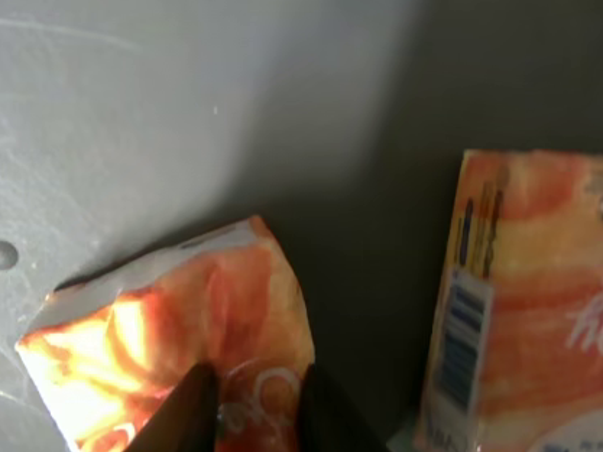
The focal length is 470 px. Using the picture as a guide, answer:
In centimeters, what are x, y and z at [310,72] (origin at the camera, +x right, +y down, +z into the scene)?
(0.2, -3.3, 10.2)

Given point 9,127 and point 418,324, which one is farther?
point 418,324

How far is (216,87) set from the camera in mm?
99

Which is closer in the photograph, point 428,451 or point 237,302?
point 237,302

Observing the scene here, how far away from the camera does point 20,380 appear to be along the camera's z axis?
0.339 feet

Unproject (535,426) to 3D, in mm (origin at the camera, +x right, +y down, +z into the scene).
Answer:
(47, 41, 101)

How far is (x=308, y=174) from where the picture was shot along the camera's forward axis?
0.107m

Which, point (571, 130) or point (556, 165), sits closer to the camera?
point (556, 165)

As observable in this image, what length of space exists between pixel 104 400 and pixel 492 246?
8.2cm

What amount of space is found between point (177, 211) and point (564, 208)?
0.077 meters

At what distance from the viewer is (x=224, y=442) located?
8.8 cm

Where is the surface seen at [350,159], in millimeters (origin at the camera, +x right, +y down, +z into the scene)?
(11, -15, 108)

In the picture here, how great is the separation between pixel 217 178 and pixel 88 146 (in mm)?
28

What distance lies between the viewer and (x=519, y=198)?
3.66 inches

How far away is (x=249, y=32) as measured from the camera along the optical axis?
9.8 cm

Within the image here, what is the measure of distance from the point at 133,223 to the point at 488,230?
75 mm

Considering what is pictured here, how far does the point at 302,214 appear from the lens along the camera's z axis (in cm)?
10.8

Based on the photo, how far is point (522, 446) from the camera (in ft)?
0.333

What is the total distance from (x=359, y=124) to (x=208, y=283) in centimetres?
4.9

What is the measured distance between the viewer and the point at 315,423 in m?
0.073

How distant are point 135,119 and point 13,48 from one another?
0.091 ft
